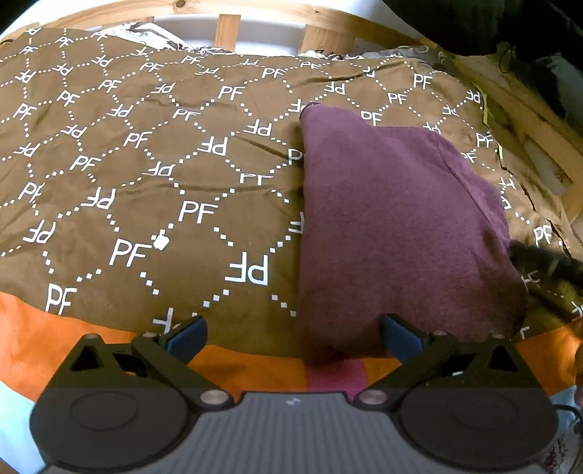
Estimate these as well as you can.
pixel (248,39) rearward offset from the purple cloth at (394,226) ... 274 millimetres
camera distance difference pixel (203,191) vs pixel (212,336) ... 73 millimetres
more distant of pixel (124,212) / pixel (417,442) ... pixel (124,212)
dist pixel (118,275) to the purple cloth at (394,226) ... 204 millimetres
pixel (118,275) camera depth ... 171 millimetres
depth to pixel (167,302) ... 173 millimetres
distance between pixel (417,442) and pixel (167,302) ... 174 millimetres
